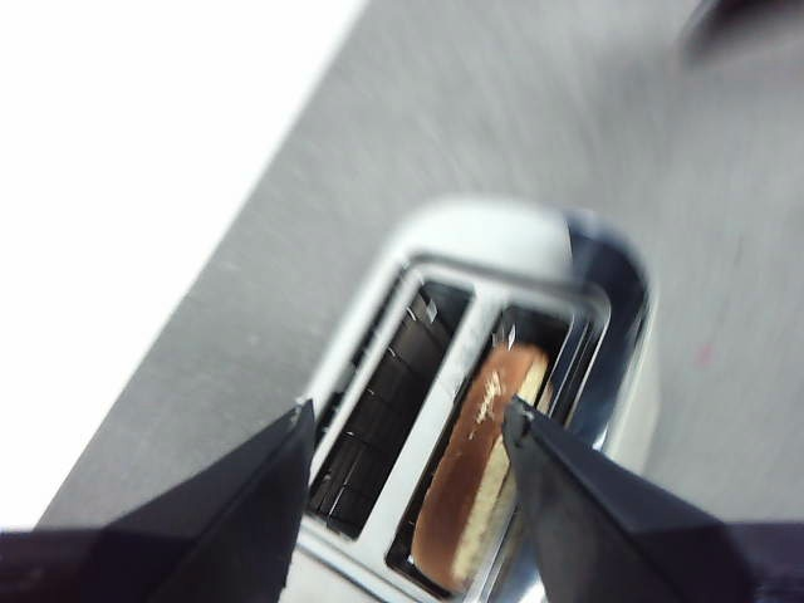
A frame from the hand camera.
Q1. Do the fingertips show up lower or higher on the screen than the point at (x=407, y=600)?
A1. Higher

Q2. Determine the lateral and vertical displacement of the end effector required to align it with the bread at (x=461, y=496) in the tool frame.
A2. 0.019 m right, 0.070 m down

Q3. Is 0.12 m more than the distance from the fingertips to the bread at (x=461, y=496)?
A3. Yes

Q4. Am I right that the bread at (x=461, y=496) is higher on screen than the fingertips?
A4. No

